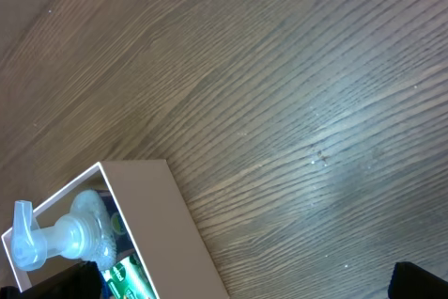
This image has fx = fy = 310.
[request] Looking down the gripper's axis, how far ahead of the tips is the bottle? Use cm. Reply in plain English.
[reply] Approx. 15.3 cm.
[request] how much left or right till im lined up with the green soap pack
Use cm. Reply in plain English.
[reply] 14.9 cm left or so.
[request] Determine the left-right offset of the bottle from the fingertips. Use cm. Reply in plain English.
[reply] Best guess: 14.9 cm left.
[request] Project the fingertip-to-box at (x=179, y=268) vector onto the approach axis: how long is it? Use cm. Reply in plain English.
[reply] 16.7 cm or so.
